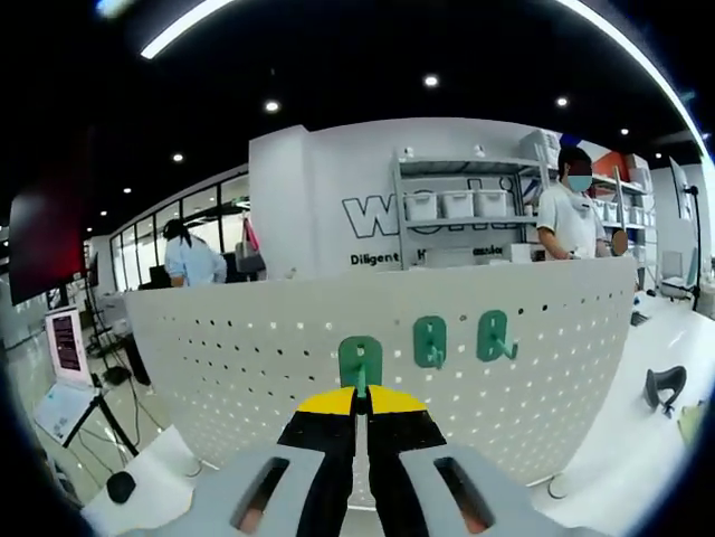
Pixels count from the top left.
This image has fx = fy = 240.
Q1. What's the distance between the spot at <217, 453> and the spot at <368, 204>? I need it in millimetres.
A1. 2484 millimetres

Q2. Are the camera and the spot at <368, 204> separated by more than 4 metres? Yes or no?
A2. No

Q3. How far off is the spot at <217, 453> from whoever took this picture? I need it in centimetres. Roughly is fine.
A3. 27 centimetres

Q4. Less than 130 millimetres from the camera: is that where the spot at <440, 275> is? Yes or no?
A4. No

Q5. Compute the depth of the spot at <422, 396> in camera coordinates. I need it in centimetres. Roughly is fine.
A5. 18 centimetres

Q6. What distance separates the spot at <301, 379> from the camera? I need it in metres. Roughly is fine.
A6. 0.20 metres

